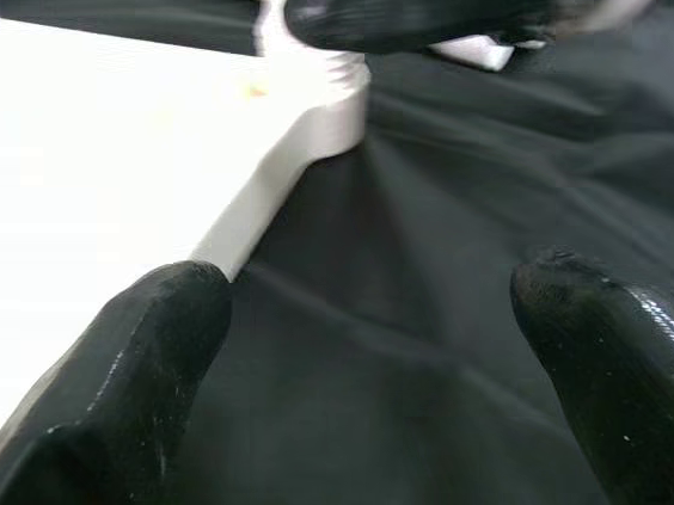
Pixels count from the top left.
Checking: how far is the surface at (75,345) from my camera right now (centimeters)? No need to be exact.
roughly 7 centimeters
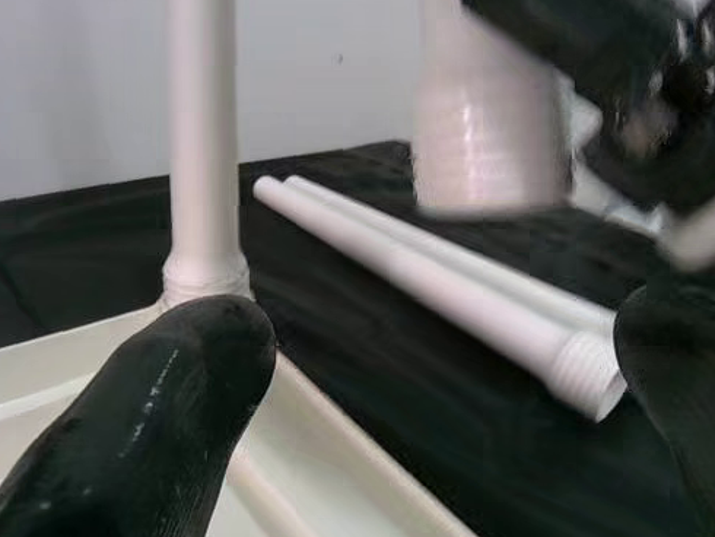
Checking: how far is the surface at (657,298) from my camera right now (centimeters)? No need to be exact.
roughly 9 centimeters
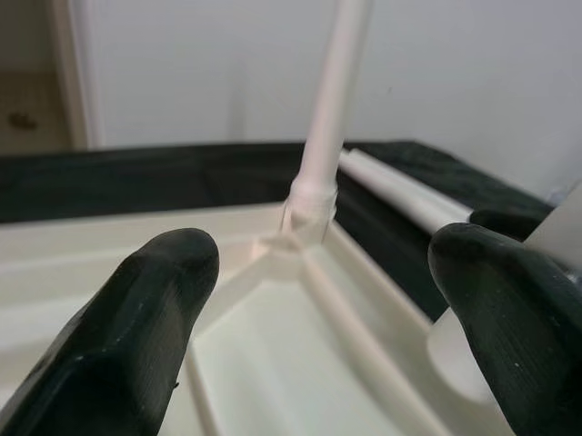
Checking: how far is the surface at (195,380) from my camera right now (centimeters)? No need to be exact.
roughly 21 centimeters
